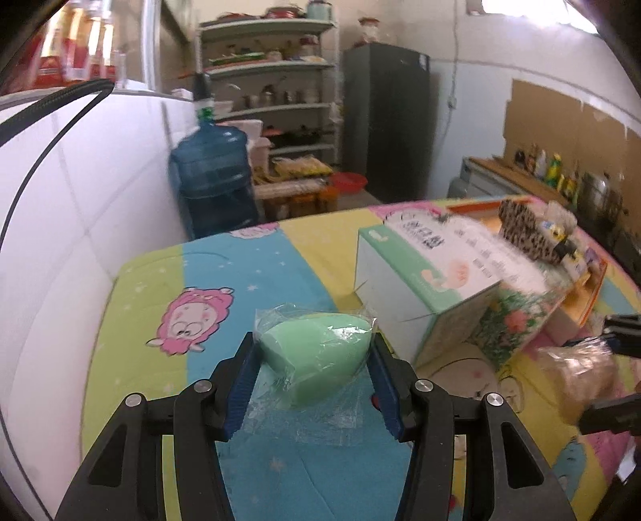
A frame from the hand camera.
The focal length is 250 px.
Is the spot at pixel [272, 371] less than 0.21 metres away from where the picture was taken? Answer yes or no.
yes

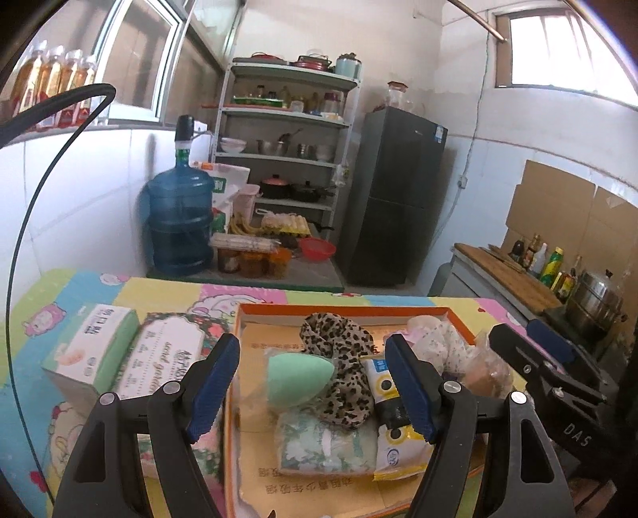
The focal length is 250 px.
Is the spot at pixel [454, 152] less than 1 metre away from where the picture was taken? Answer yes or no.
no

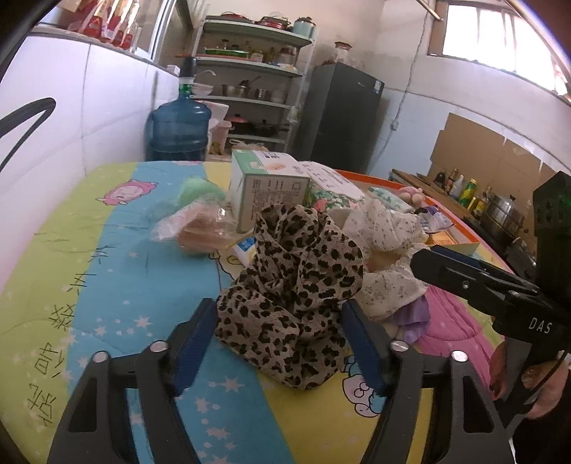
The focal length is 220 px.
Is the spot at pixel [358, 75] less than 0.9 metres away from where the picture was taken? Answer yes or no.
no

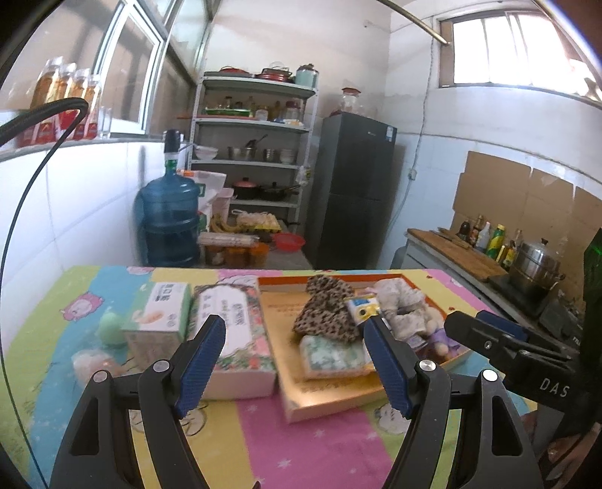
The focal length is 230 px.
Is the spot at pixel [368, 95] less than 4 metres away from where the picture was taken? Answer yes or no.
yes

